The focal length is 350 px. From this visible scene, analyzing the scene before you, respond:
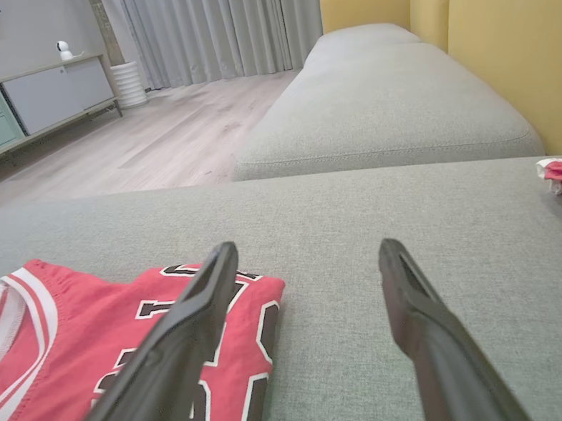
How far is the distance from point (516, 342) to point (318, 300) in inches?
4.76

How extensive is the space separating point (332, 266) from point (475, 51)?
1.037m

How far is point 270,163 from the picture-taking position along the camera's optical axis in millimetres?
635

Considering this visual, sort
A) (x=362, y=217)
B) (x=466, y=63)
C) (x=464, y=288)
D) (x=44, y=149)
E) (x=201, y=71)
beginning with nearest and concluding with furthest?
(x=464, y=288), (x=362, y=217), (x=466, y=63), (x=44, y=149), (x=201, y=71)

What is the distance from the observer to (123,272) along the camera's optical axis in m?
0.320

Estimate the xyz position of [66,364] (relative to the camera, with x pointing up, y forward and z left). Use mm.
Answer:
(-89, 205, 124)

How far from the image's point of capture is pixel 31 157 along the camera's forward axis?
8.054ft

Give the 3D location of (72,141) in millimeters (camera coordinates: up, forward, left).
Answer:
(491, 2616, 1489)

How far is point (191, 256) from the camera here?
0.316 m

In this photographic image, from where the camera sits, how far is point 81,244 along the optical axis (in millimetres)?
384

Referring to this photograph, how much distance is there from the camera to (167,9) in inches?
141.95

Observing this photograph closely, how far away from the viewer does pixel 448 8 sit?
136.4 centimetres

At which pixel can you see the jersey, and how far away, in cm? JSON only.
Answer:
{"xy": [81, 352], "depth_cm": 20.8}

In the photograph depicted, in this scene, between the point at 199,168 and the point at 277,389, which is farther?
the point at 199,168

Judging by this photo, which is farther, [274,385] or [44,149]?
[44,149]

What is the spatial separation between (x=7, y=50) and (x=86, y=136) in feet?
2.352

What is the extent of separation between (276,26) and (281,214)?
3.611 metres

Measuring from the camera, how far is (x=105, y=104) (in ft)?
9.534
